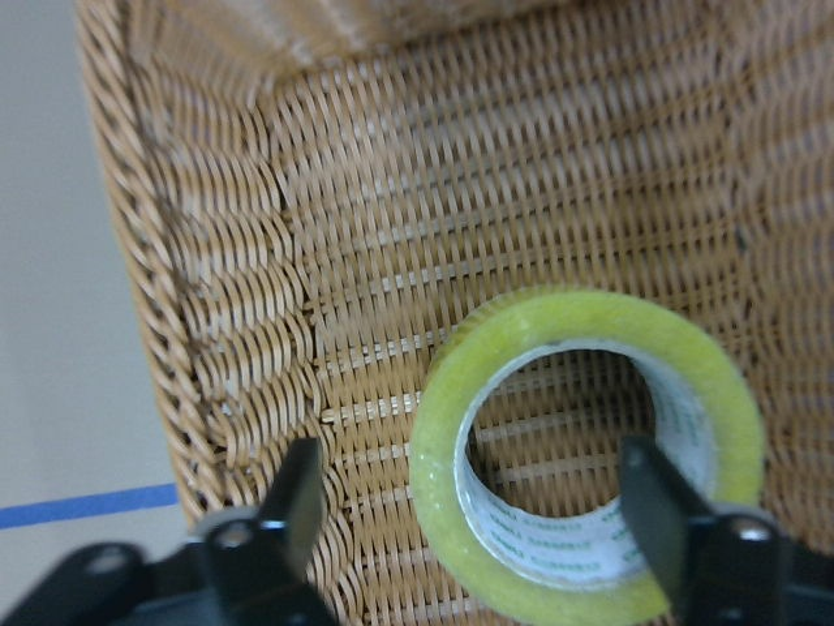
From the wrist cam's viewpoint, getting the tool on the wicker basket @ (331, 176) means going up.
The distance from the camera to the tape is 0.180 m.
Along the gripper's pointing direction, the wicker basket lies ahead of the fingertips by 0.081 m.
